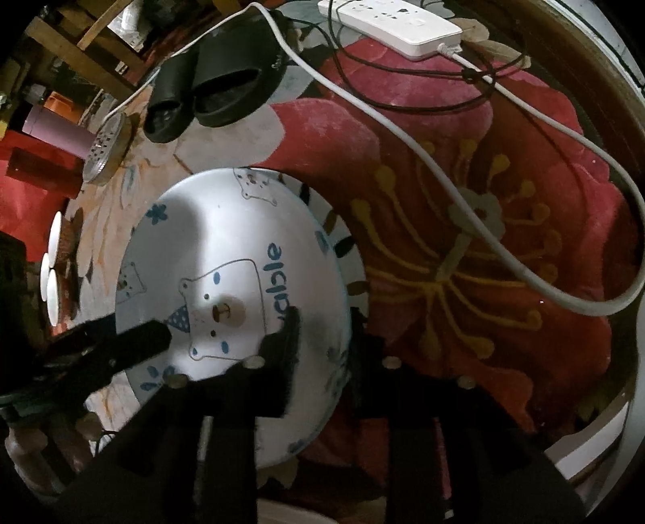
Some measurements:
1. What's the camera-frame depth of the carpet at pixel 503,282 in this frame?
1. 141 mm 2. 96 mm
1.
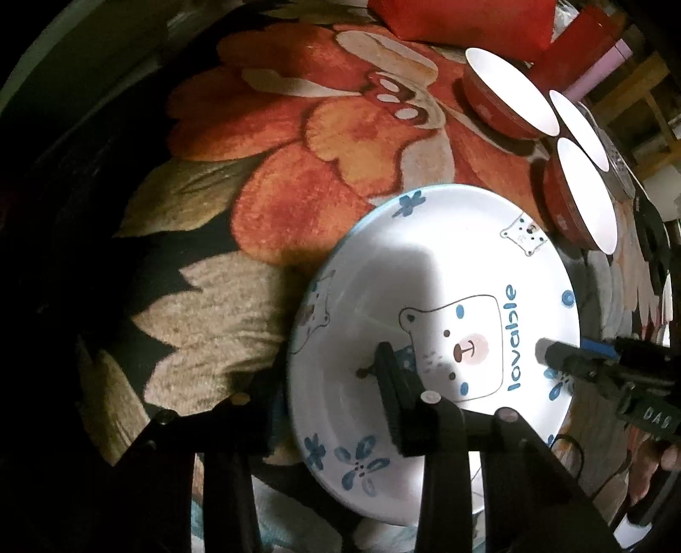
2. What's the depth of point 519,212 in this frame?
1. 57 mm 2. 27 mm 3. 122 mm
3.
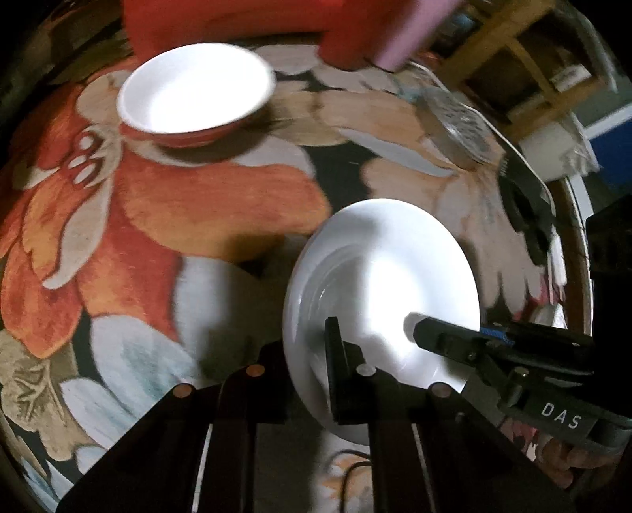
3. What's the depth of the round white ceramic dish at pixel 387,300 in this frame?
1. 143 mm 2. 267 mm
1.
